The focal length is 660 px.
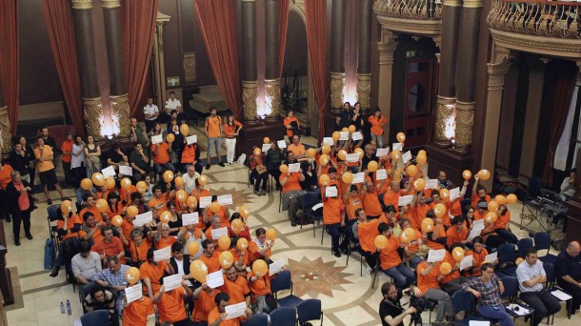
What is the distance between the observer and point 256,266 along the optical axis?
9180 mm

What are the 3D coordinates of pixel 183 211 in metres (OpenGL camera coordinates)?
(-1.96, -0.88, -12.00)

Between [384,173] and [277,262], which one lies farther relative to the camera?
[384,173]

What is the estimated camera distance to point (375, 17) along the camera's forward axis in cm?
1809

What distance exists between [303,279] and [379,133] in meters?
7.05

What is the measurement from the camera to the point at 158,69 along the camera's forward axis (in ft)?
69.7

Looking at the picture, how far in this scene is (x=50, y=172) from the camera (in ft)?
48.0

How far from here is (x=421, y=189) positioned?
1215 centimetres

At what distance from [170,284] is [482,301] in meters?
4.41

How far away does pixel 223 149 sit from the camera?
63.6 feet

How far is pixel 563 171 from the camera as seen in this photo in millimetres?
14914

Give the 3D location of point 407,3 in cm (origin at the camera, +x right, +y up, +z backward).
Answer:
(295, 403, -1656)

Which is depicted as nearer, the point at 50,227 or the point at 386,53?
the point at 50,227

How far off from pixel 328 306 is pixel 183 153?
6556 millimetres

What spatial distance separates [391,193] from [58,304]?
638 centimetres

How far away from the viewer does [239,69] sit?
18.0 m

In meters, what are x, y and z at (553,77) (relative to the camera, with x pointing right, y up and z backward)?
(5.91, 1.91, -14.73)

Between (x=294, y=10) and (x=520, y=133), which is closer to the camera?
(x=520, y=133)

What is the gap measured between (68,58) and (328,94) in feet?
24.4

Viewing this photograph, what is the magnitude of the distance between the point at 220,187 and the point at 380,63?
19.0 ft

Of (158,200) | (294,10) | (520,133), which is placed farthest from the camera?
(294,10)

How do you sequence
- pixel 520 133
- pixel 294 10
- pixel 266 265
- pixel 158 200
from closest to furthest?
pixel 266 265 < pixel 158 200 < pixel 520 133 < pixel 294 10

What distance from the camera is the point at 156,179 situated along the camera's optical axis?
53.5 feet
